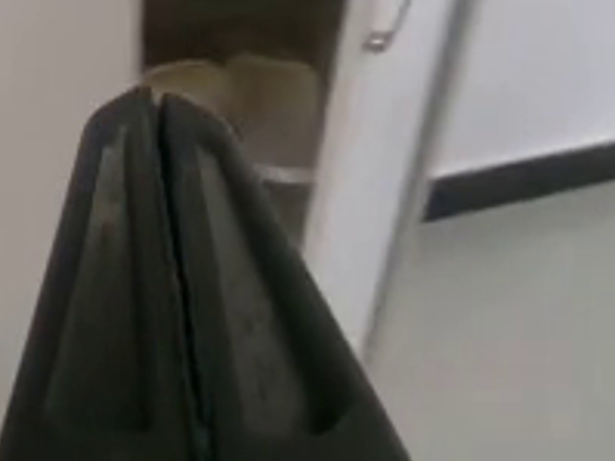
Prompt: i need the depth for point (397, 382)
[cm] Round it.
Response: 111 centimetres.

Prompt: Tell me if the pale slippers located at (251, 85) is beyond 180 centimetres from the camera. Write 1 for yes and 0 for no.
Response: 0

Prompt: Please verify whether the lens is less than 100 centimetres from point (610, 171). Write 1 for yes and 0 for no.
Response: 0

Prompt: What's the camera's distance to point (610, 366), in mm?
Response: 1190 millimetres.

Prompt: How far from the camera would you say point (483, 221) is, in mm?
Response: 1284 millimetres.

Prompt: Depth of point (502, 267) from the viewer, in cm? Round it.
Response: 125 centimetres.

